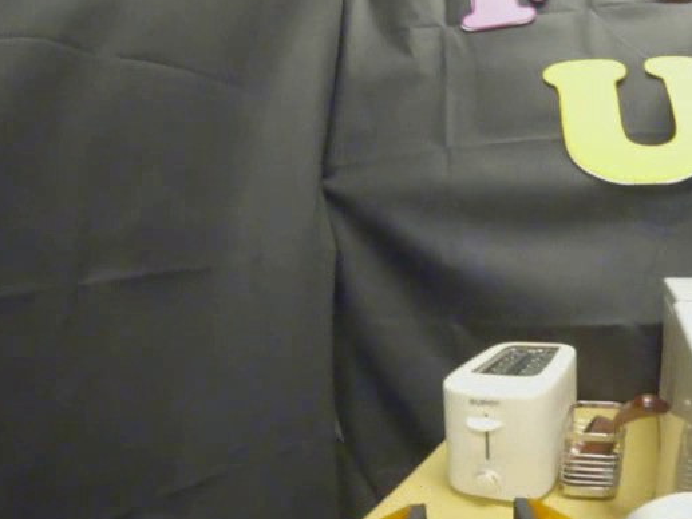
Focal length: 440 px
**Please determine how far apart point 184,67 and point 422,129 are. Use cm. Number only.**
52.0

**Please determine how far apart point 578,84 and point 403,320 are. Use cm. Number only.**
67.5

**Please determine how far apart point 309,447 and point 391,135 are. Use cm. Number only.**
76.6

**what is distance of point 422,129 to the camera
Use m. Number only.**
0.875

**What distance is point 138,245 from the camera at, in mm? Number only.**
633

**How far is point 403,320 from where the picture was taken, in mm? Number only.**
888

